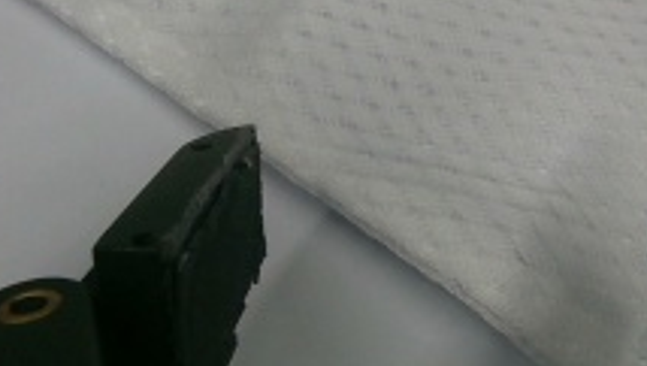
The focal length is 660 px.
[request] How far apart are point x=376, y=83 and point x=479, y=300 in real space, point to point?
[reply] 5.1 cm
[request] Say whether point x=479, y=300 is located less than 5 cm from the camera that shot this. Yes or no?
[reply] no
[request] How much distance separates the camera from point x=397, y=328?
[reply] 11.7 cm
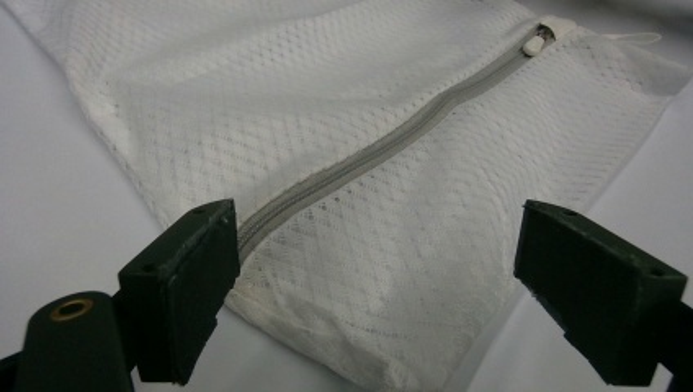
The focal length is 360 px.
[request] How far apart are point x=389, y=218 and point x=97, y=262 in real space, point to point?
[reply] 11.9 cm
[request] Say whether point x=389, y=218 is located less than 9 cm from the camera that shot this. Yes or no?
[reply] no
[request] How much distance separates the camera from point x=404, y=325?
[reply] 13.0 cm
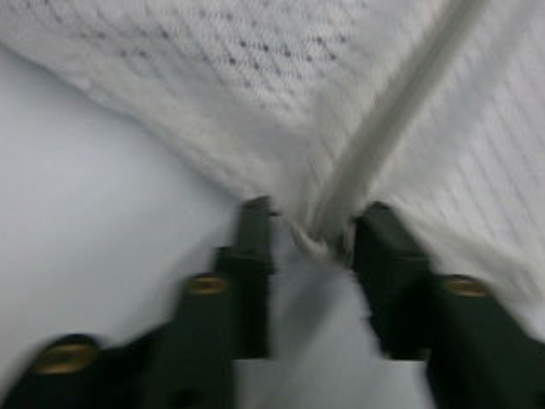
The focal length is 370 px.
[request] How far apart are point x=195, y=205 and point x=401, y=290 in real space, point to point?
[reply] 8.6 cm
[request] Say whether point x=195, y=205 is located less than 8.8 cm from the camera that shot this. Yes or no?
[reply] no
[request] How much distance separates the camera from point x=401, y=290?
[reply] 6.9 cm
